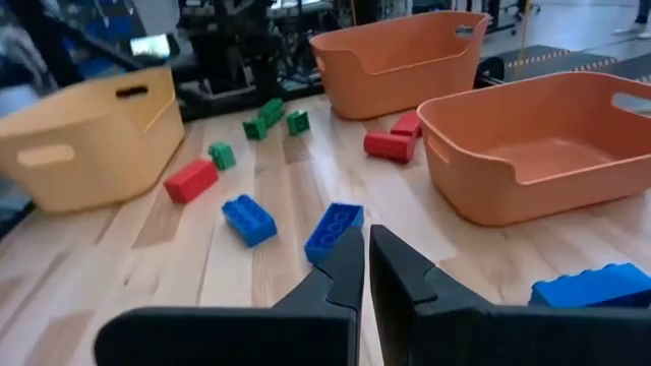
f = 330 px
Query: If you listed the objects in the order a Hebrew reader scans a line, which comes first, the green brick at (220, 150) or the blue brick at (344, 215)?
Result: The blue brick
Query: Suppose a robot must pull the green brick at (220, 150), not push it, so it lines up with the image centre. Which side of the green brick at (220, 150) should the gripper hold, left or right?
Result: Right
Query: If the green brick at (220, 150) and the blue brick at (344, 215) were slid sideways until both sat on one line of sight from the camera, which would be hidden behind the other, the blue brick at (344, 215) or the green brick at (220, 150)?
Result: The green brick
